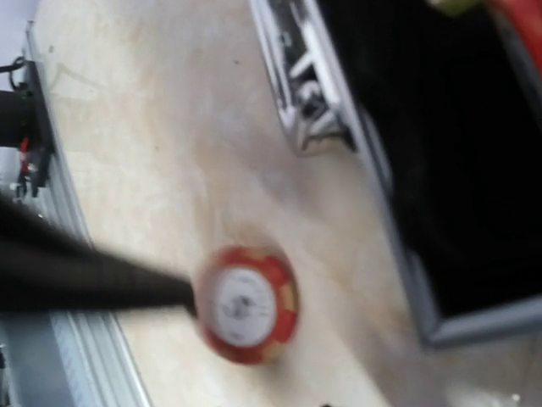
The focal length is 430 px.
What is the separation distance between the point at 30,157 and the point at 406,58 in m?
0.45

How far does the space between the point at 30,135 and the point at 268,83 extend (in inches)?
14.99

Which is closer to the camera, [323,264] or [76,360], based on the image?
[323,264]

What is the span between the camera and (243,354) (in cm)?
13.8

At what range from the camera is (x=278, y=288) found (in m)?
0.13

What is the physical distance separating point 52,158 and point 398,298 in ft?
1.22

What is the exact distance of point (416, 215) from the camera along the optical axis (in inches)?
2.50

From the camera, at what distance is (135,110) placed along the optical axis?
233mm

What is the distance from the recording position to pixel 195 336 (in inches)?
7.11

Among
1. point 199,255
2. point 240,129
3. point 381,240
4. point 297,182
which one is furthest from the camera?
point 199,255

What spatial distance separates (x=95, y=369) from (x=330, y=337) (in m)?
0.22

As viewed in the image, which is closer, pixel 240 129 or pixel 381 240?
pixel 381 240

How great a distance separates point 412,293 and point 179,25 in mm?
176

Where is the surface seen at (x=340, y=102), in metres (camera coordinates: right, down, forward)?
(0.014, -0.019, 0.079)

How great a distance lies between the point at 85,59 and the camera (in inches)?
12.47

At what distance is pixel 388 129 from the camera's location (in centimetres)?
7.0

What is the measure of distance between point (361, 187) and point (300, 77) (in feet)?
0.12

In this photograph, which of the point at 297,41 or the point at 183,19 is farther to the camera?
the point at 183,19

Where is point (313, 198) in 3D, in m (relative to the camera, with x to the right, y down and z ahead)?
(0.014, -0.002, 0.129)

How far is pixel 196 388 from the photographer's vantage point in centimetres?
18.0

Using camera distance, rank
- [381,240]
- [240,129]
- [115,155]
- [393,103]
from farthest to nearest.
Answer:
[115,155], [240,129], [381,240], [393,103]

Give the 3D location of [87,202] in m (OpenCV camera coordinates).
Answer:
(-0.128, -0.001, 0.296)

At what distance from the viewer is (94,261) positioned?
0.10 metres
